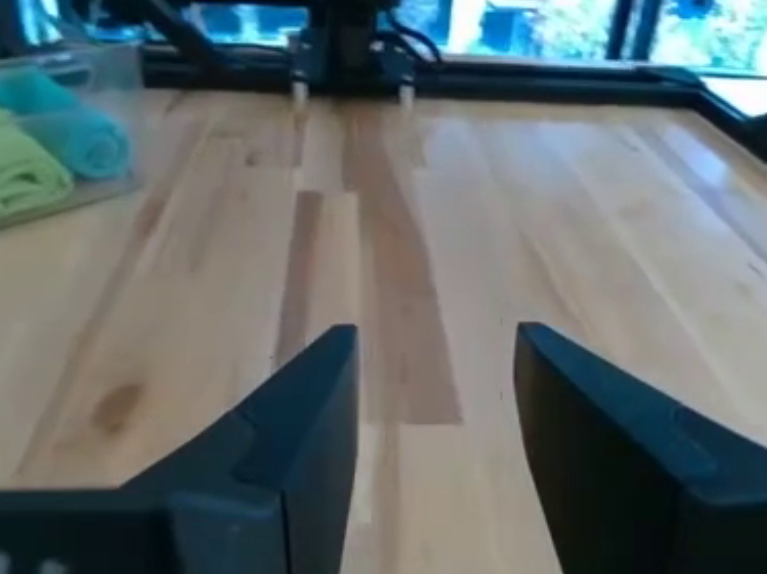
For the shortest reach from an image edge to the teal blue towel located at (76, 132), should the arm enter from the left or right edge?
Left.

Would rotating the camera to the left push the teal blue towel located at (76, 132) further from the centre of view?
No.

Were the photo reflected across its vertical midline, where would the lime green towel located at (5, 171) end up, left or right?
Right.

